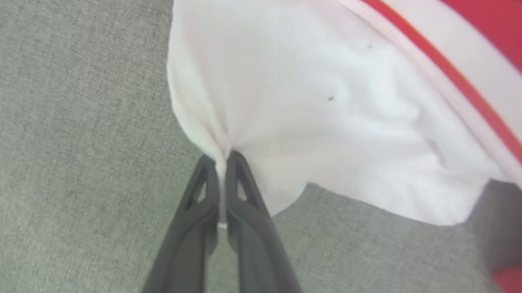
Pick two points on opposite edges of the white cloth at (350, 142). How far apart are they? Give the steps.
Real span ≈ 15.1 cm
Opposite edges: (175, 1), (450, 224)
Apparent span = √((450 − 175)² + (224 − 1)²) = 354 px
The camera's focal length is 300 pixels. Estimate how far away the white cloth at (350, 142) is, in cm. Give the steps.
Distance = focal length × real span / apparent span = 300 × 15.1 / 354 = 12.8 cm
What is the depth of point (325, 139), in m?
0.128
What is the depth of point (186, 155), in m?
0.139
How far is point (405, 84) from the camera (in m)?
0.116
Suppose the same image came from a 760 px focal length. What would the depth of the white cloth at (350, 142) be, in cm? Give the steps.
Distance = focal length × real span / apparent span = 760 × 15.1 / 354 = 32.4 cm
